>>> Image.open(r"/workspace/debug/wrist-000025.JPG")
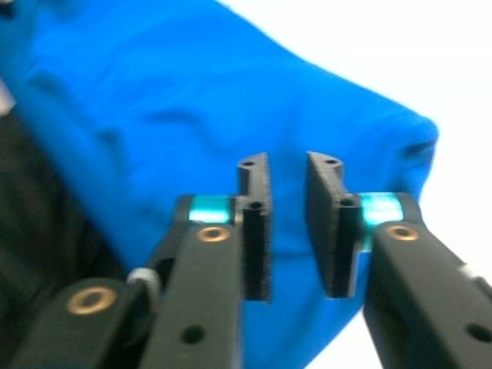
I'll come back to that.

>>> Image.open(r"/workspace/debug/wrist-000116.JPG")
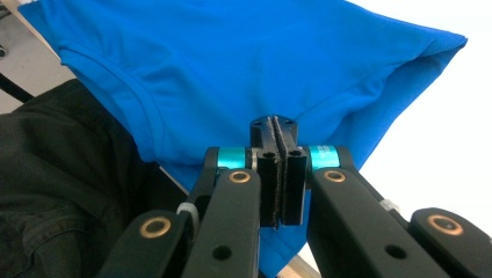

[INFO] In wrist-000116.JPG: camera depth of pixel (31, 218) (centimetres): 22.7
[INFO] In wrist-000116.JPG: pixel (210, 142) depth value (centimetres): 17.0
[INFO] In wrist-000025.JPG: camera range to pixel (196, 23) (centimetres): 25.0
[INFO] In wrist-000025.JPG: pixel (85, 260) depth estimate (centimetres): 33.2
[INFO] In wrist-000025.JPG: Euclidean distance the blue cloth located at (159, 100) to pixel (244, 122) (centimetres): 5.9
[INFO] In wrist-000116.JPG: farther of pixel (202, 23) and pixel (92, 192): pixel (92, 192)
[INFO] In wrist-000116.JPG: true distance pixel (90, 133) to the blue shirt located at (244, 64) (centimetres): 24.7
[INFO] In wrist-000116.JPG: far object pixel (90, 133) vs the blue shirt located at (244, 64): pixel (90, 133)
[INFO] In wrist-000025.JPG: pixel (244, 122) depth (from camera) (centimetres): 20.8
